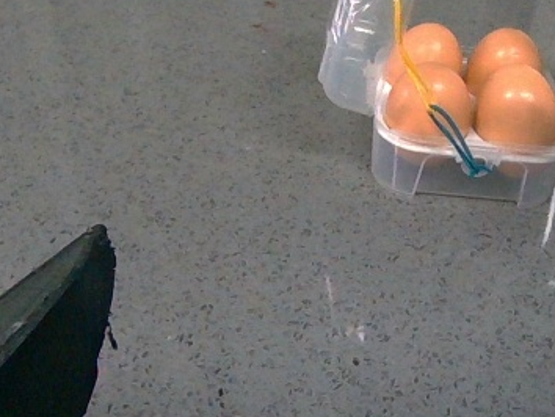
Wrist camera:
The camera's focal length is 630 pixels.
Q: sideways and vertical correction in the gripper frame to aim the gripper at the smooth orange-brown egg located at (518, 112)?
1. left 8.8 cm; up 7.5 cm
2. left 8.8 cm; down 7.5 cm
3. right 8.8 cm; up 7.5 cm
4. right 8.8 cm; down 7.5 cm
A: 4.
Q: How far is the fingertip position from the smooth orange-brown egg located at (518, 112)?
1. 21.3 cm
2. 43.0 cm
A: 1.
